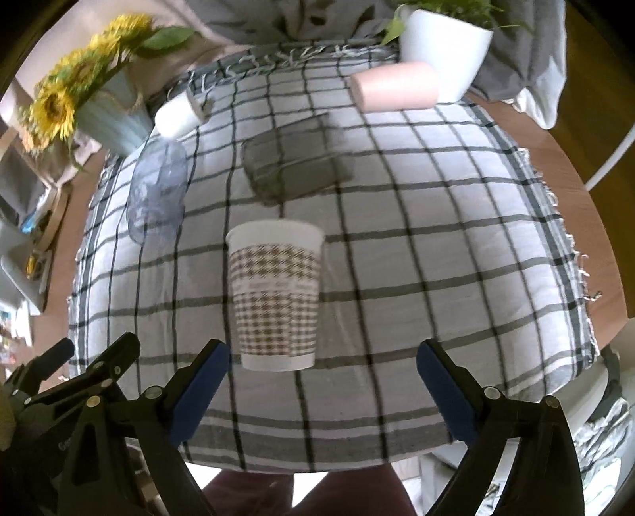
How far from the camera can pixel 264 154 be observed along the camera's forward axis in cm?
19.2

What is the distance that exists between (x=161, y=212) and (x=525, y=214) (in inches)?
15.63

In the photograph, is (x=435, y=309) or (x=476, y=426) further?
(x=435, y=309)

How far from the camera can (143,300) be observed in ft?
0.712

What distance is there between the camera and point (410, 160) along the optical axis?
0.244 metres

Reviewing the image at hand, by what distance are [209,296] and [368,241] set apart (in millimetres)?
156

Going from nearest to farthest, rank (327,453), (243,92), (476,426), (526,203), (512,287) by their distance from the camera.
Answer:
(476,426) < (327,453) < (512,287) < (526,203) < (243,92)

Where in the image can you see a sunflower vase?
[103,118]

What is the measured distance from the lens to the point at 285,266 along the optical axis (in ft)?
0.497

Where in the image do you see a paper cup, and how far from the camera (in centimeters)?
(277, 293), 15.1 centimeters

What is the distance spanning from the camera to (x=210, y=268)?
8.71 inches

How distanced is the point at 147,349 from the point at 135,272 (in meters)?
0.094

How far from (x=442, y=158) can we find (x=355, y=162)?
0.108 meters

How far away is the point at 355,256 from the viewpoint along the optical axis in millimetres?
212

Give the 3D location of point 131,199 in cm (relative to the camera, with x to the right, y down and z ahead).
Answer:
(-19.3, -7.5, 18.5)

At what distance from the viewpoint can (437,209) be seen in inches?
8.69

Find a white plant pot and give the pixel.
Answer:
(444, 43)

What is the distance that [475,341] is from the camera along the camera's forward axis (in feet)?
0.582

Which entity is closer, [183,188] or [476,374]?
[476,374]

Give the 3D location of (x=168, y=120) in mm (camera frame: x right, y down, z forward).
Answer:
(-226, -227, 258)

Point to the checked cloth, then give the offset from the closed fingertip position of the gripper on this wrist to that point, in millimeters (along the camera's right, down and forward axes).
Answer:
(436, 278), offset (101, -32, 70)
